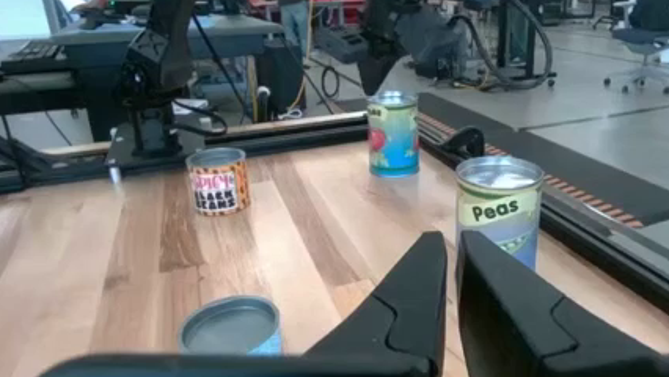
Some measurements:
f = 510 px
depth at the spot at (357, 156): 74.4cm
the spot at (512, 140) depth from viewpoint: 323.1cm
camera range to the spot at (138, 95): 70.2cm
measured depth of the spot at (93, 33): 108.6cm
